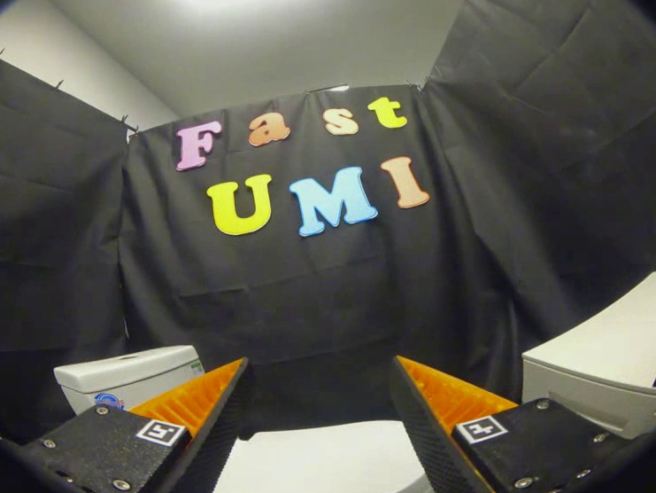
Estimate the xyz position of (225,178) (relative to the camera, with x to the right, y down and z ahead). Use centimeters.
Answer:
(-55.9, -42.1, 147.2)

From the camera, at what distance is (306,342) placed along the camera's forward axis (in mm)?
1121

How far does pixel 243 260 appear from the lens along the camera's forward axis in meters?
1.265

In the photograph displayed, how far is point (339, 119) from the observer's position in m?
1.592

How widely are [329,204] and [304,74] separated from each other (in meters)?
2.499

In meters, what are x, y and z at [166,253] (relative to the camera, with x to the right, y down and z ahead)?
(-0.789, 0.041, 1.269)

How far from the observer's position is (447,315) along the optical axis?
1.133m

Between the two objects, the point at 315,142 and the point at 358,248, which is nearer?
the point at 358,248

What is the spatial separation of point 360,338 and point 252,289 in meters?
0.511

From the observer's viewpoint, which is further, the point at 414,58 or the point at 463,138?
the point at 414,58

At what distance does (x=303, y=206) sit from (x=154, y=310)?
3.000ft

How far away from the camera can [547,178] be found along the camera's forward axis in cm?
75.9

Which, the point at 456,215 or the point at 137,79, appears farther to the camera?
the point at 137,79

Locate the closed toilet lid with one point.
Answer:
[319, 468]

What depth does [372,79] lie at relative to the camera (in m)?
2.793

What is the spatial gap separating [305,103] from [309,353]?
1.684 metres

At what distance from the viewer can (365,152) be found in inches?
57.97

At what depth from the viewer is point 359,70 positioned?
2.681 metres
